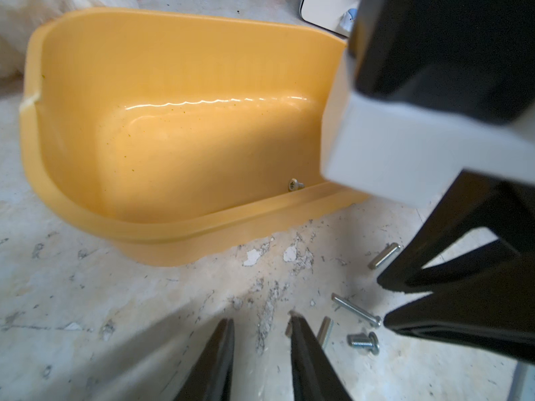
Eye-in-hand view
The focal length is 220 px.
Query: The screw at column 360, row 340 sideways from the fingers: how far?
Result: 59 millimeters right, more or less.
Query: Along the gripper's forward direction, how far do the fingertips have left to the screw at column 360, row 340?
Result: Still 26 millimeters.
